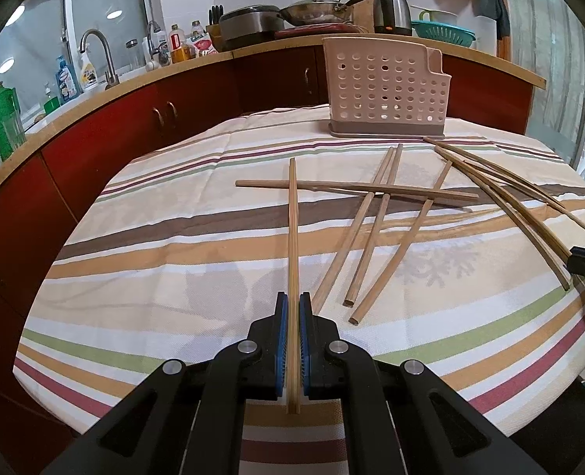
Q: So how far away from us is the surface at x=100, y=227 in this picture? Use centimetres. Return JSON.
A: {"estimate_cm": 23.9}
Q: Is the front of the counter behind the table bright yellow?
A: No, the front of the counter is dark red.
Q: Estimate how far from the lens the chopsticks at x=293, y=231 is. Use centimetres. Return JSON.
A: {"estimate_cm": 17.0}
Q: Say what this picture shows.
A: Long, thin wooden sticks lie on a striped table in what looks like a kitchen, with a black gripper at the bottom of the view.
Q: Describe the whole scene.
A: A table with a striped surface fills most of the view, with several wooden sticks scattered across it and a beige block with small holes standing at the far side. A black gripper reaches in from the bottom edge around one of the sticks. Behind the table is a dark red counter with a faucet, bottles and cookware on top.
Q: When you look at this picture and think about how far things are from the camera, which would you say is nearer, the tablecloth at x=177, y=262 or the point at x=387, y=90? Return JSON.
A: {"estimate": "tablecloth"}
